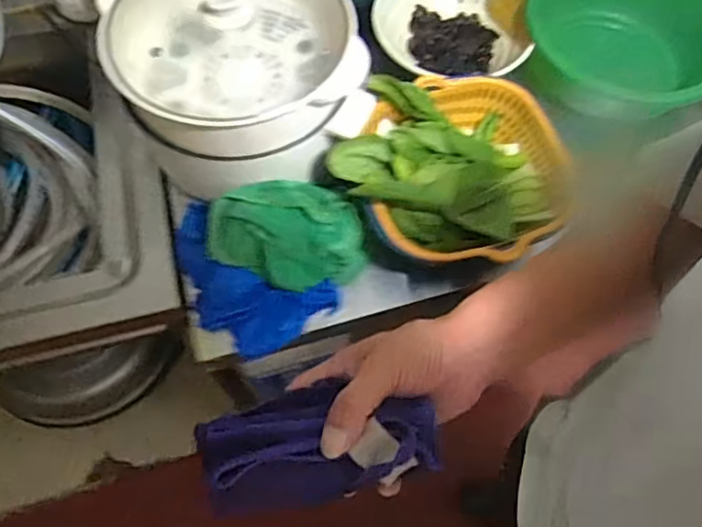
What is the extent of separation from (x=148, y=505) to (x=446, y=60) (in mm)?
1109

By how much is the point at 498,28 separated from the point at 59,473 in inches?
54.47

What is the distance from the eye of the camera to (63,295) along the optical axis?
0.727 m

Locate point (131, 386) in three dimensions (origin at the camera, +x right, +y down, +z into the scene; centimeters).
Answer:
(-43.7, 24.4, 126.4)

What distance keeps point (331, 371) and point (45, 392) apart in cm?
95.2

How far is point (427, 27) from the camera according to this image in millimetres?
844

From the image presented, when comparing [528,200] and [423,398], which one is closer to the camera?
[423,398]

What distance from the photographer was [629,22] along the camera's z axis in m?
0.880

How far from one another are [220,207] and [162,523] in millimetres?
945

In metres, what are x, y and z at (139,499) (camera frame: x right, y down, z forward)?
(-0.450, 0.502, 1.357)

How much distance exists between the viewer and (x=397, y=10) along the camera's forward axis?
0.833 metres

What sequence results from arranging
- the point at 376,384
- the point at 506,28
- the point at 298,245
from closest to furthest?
the point at 376,384, the point at 298,245, the point at 506,28

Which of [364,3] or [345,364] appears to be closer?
[345,364]

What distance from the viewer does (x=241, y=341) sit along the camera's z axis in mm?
677

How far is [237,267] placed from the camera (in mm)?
689

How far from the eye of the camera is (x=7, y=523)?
1279mm

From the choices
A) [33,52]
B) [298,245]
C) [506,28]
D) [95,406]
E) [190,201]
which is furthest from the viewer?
[95,406]

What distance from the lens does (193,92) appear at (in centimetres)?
70.7

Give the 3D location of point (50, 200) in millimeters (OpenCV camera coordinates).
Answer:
(-425, -90, 891)

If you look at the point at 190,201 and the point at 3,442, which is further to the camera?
the point at 3,442

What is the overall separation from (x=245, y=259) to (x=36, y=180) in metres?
0.440

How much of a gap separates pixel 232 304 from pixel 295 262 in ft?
0.282

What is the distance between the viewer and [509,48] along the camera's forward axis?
0.816 meters
